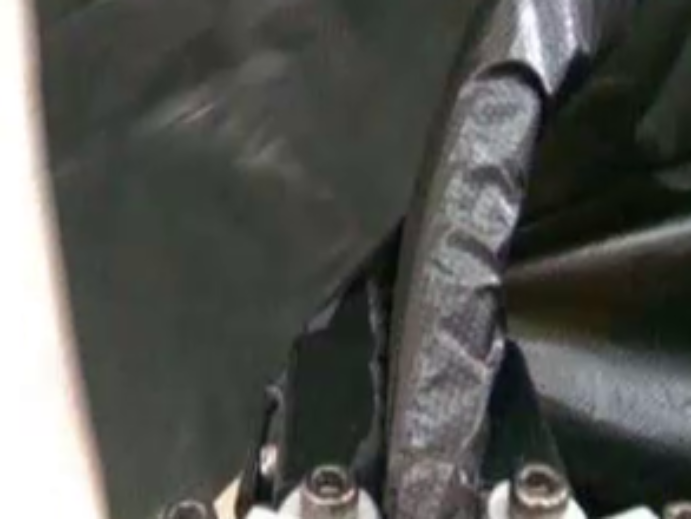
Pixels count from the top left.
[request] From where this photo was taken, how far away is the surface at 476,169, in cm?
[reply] 11.0 cm.
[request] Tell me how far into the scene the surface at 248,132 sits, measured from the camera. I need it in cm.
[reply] 28.3 cm.
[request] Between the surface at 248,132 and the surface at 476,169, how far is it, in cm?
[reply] 18.4 cm.
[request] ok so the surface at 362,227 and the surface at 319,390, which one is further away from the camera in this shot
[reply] The surface at 362,227.
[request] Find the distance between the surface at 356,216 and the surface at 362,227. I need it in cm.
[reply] 0.5 cm.
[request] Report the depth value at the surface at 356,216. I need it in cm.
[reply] 31.2 cm.
